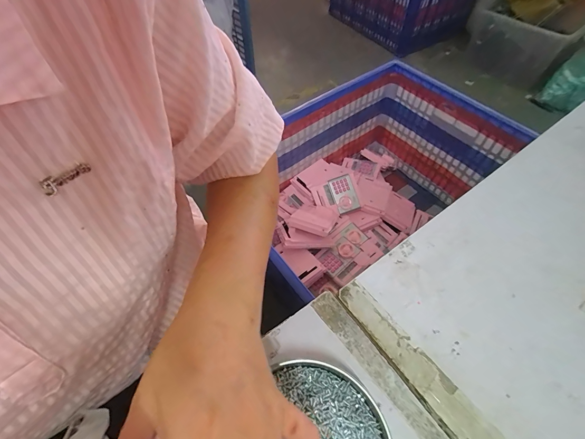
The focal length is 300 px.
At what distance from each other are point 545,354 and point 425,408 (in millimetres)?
129

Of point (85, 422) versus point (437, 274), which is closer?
point (85, 422)

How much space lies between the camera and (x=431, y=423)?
0.852ft

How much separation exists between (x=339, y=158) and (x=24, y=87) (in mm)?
1146

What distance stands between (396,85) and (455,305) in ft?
3.340

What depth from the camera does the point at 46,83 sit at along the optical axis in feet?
0.495

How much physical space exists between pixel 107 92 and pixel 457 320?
352mm

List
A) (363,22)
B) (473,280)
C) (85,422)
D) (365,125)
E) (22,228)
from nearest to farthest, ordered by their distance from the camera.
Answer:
1. (22,228)
2. (85,422)
3. (473,280)
4. (365,125)
5. (363,22)

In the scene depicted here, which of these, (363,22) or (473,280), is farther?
(363,22)

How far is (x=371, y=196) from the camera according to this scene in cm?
109.5

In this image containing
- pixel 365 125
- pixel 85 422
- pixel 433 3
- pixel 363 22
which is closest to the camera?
pixel 85 422

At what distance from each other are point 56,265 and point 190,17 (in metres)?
0.184

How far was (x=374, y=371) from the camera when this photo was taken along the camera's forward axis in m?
0.283

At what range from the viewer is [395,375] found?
0.922 feet

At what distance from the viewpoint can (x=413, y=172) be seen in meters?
1.242

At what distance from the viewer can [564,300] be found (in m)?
0.310

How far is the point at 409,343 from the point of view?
0.289 meters

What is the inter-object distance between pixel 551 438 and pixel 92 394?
393 millimetres

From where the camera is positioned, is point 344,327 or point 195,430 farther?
point 344,327

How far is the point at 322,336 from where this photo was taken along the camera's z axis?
302mm

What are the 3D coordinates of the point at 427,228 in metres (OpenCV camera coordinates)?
(0.166, 0.011, 0.364)

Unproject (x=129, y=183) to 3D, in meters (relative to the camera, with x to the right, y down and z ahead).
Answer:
(-0.112, -0.025, 0.203)

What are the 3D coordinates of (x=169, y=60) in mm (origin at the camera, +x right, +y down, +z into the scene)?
(-85, -110, 205)
